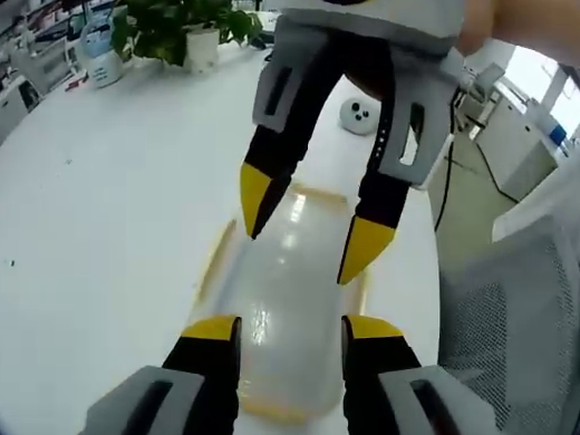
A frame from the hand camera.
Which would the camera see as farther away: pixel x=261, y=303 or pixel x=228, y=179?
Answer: pixel x=228, y=179
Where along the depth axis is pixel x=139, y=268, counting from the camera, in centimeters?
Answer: 21.2
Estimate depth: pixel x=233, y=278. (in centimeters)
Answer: 22.4
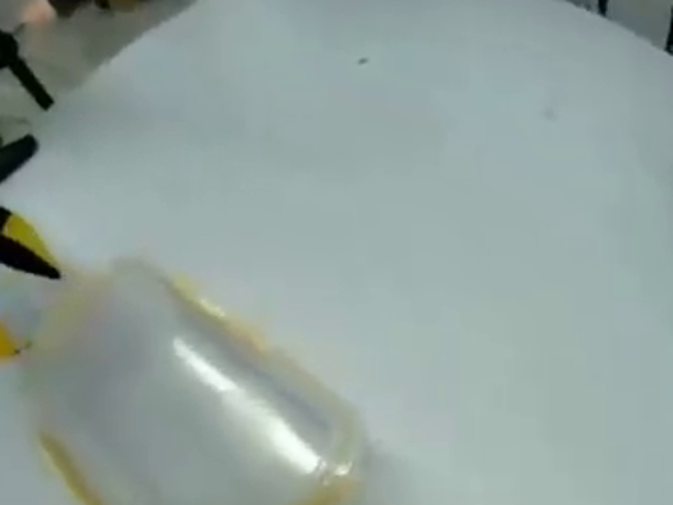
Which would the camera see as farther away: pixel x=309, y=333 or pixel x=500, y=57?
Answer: pixel x=500, y=57
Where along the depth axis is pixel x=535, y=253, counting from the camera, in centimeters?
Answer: 26.4
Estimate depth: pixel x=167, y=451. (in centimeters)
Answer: 20.1
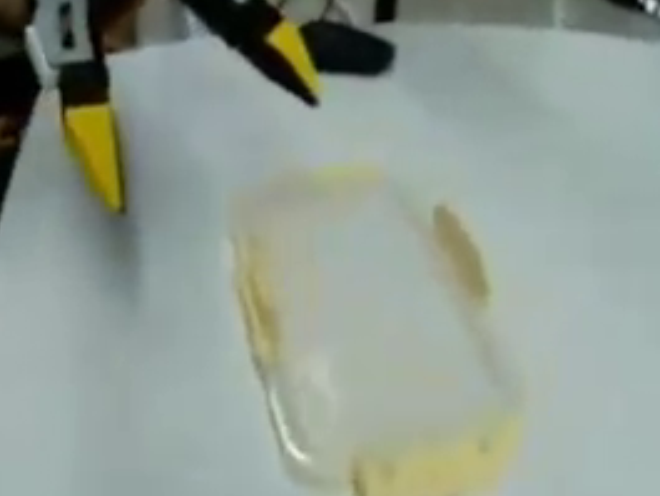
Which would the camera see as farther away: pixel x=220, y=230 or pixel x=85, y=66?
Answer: pixel x=220, y=230
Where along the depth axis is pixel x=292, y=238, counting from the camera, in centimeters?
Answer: 29.1
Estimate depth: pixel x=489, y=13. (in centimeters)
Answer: 294.2
